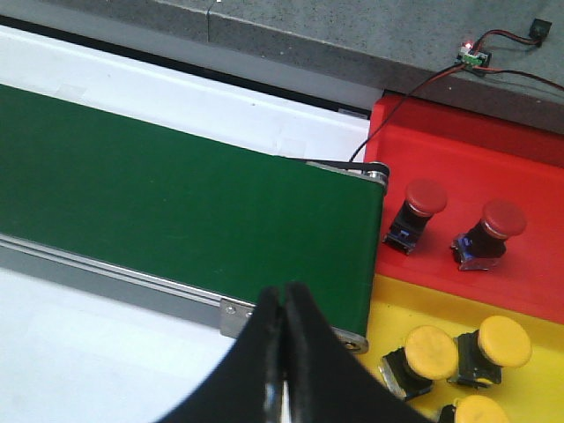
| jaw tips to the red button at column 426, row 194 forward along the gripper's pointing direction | 27.0 cm. |
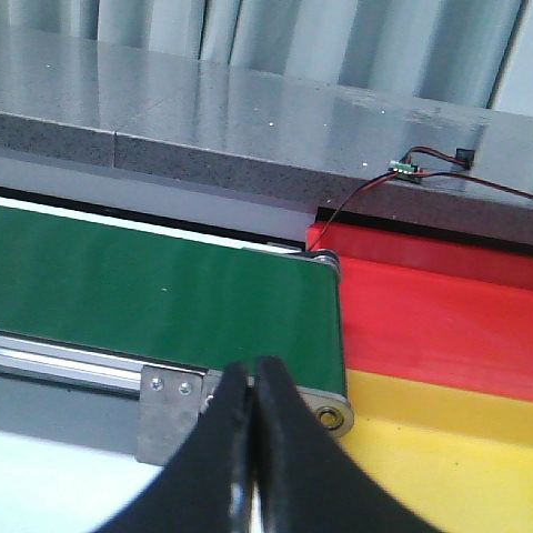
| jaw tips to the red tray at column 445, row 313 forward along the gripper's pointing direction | 36.8 cm. |
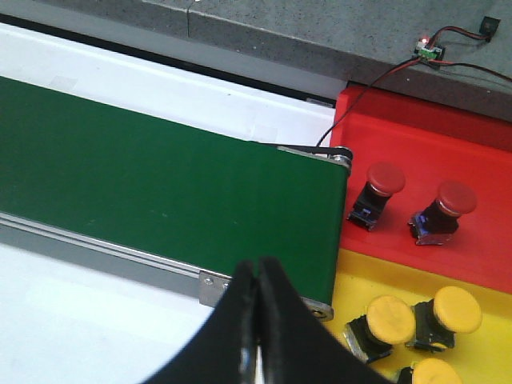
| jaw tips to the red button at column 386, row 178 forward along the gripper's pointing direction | 26.8 cm. |
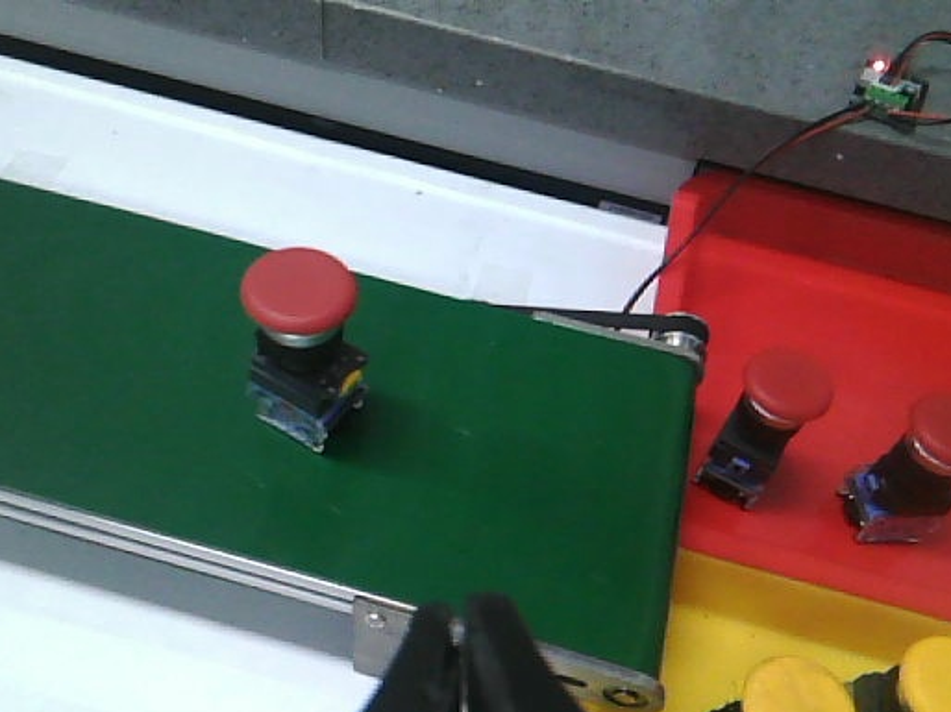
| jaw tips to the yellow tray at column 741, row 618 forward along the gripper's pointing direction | 24.8 cm. |
